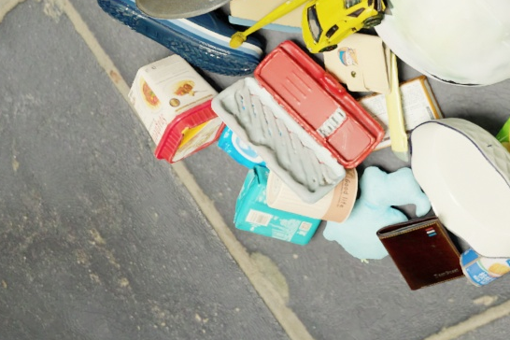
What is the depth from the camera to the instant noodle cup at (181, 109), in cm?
125.9
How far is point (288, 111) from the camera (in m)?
1.13
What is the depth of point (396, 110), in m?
1.14
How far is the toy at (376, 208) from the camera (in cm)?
122.4
